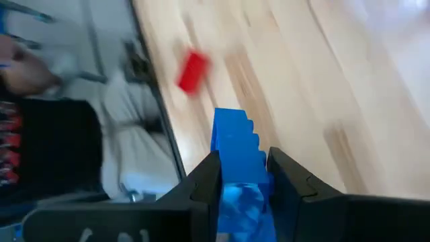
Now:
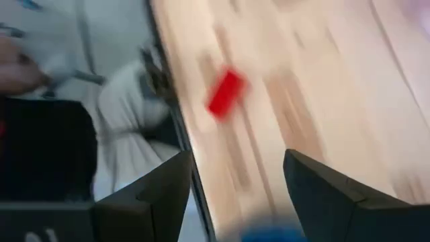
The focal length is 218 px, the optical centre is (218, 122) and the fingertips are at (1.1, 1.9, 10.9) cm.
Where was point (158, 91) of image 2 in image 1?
[138, 74]
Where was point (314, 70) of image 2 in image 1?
[260, 44]
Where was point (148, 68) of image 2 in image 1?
[130, 56]
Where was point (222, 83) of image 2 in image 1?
[188, 63]
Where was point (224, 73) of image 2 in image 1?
[189, 54]
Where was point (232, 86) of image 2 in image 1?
[198, 65]
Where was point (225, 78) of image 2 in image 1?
[190, 58]
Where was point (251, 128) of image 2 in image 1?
[214, 99]
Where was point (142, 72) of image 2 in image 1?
[125, 60]
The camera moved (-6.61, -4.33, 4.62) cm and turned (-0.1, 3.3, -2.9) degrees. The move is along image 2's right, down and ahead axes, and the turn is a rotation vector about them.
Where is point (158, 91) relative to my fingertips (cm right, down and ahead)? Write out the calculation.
In image 1: (138, 74)
Lens distortion: small
With the camera's turn undone = (138, 74) rotated by (0.1, -3.3, 2.9) degrees = (126, 68)
Disparity in x = 126 - 158 = -32 px
Pixels from centre = 126 - 218 = -92 px
Depth = (focal length * move right - pixels from centre * move ahead) / disparity = (218 * (-6.61) - (-92) * 4.62) / (-32) = (-1440.98 - (-425.04)) / (-32) = -1015.94 / (-32) = 31.7 cm
Right of the camera = (x - centre x) * depth / focal length = (158 - 218) * 31.7 / 218 = -8.7 cm
Down from the camera = (y - centre y) * depth / focal length = (91 - 122) * 31.7 / 218 = -4.5 cm
Offset = (right, down, depth) - fingertips = (-8.7, -4.5, 31.7) - (1.1, 1.9, 10.9) = (-9.8, -6.4, 20.8) cm
Between the fingers? no
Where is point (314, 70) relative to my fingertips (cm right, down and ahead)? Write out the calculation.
In image 1: (260, 44)
Lens distortion: small
With the camera's turn undone = (260, 44) rotated by (0.1, -3.3, 2.9) degrees = (251, 46)
Disparity in x = 251 - 314 = -63 px
Pixels from centre = 251 - 218 = 33 px
Depth = (focal length * move right - pixels from centre * move ahead) / disparity = (218 * (-6.61) - 33 * 4.62) / (-63) = (-1440.98 - 152.46) / (-63) = -1593.44 / (-63) = 25.3 cm
Right of the camera = (x - centre x) * depth / focal length = (314 - 218) * 25.3 / 218 = 11.1 cm
Down from the camera = (y - centre y) * depth / focal length = (70 - 122) * 25.3 / 218 = -6.0 cm
Offset = (right, down, depth) - fingertips = (11.1, -6.0, 25.3) - (1.1, 1.9, 10.9) = (10.0, -7.9, 14.4) cm
Between the fingers? no
